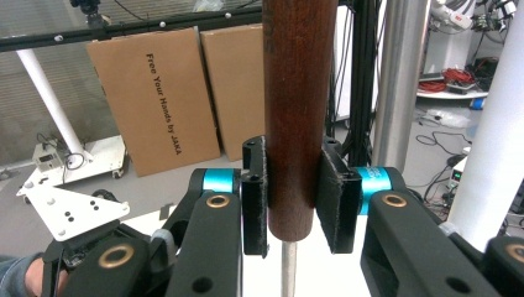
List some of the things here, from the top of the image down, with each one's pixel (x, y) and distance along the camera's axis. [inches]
white pole: [27, 57]; 68.0 in
brown cardboard box: [234, 58]; 69.2 in
red cable: [450, 76]; 97.9 in
red cable: [435, 86]; 100.0 in
brown cardboard box: [157, 97]; 70.4 in
white wheeled base: [108, 155]; 87.3 in
white triangular plate: [67, 214]; 9.8 in

